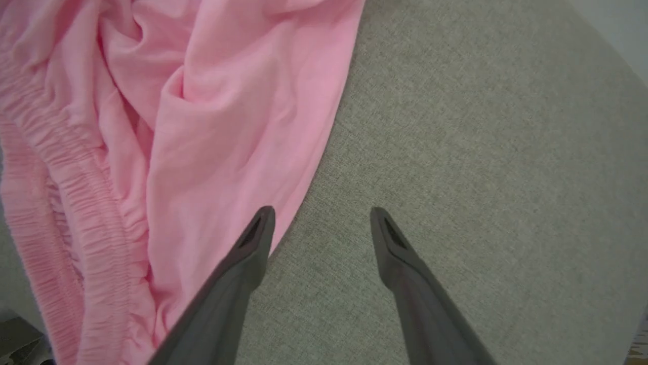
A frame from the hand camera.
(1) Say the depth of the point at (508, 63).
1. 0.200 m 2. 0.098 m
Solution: 1
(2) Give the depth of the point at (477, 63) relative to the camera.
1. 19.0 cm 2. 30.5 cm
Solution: 1
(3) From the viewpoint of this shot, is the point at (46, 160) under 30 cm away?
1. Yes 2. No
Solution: 1
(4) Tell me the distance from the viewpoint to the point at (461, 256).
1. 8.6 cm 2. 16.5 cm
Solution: 2
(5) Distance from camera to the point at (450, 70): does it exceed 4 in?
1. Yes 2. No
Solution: 1
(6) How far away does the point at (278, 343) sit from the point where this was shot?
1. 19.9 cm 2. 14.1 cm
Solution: 2
